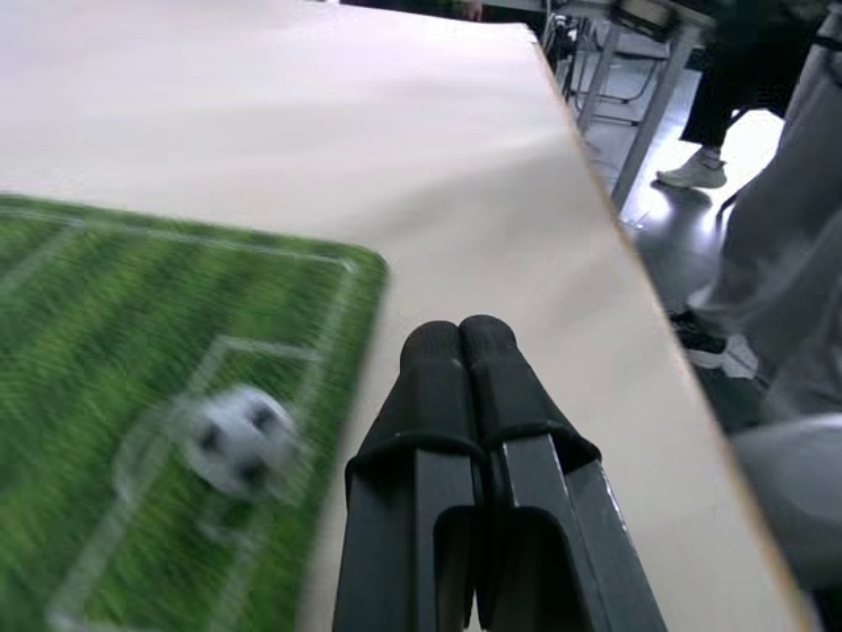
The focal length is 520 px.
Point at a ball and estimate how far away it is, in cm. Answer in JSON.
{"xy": [226, 435], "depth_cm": 12.1}
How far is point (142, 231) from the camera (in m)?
0.193
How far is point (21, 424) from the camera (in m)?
0.124
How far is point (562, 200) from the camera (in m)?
0.250
